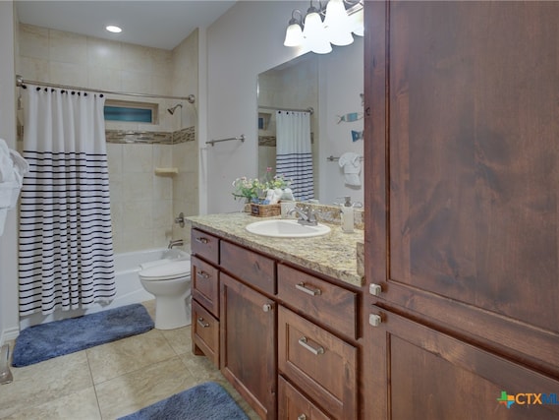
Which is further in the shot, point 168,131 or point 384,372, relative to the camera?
point 168,131

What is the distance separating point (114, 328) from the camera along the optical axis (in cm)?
259

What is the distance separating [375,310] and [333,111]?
125 cm

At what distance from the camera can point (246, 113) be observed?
2571mm

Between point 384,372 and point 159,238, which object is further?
point 159,238

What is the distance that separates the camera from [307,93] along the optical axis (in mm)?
2062

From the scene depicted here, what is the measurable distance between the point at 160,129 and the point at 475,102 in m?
3.41

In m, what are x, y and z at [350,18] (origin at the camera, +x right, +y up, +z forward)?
(0.35, 0.95, 1.72)

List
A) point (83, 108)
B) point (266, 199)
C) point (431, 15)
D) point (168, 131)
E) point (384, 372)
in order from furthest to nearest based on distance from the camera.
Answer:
point (168, 131) → point (83, 108) → point (266, 199) → point (384, 372) → point (431, 15)

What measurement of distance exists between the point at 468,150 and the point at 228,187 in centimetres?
225

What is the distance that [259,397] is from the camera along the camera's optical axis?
58.5 inches

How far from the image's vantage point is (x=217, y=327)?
1.82 meters

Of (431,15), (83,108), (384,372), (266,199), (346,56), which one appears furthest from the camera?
(83,108)

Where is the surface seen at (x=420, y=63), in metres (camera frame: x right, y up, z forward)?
(0.32, 0.33, 0.80)

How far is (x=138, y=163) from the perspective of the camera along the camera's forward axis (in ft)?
11.5

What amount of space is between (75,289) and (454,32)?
3.06 meters

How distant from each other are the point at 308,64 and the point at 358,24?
397mm

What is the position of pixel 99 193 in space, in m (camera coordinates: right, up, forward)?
(-1.52, 0.14, 2.86)

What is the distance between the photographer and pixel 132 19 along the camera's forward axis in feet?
9.28

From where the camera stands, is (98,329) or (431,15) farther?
(98,329)

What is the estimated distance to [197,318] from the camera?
2.07 meters

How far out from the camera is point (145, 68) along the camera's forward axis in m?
3.49

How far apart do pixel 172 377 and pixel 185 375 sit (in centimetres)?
7
